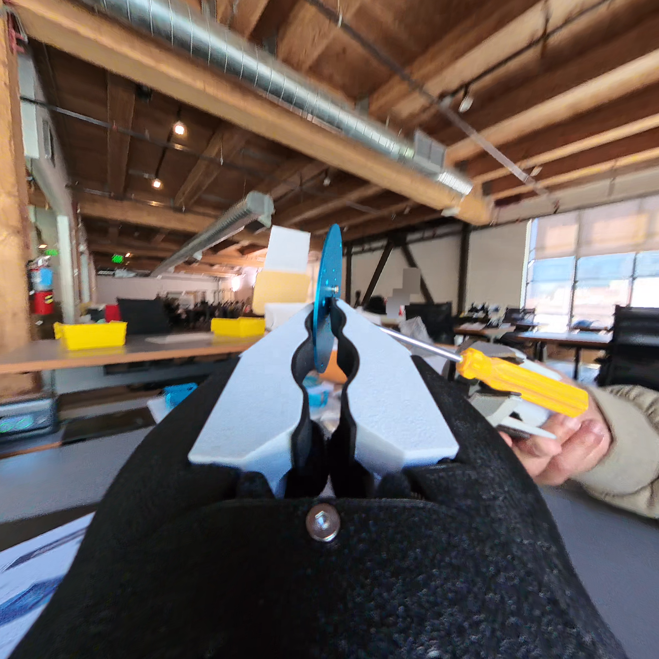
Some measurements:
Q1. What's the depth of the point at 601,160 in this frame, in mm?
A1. 4181 millimeters

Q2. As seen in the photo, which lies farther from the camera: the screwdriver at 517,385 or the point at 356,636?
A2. the screwdriver at 517,385

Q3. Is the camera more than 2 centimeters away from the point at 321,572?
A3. yes

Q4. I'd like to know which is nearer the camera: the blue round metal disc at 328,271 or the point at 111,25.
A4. the blue round metal disc at 328,271

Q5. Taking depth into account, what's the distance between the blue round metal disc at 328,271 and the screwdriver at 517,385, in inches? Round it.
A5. 5 inches

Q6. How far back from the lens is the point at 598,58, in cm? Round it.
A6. 264 centimeters

